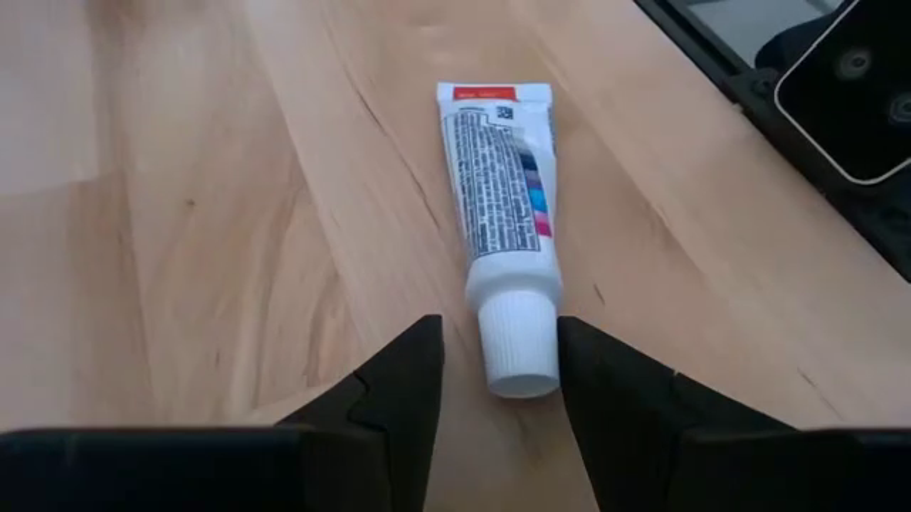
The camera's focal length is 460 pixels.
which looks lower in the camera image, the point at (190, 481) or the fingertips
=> The point at (190, 481)
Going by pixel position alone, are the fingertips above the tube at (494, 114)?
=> No
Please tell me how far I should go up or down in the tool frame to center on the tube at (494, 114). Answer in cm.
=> Up by 5.0 centimeters
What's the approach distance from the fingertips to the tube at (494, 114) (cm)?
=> Roughly 4.3 centimeters
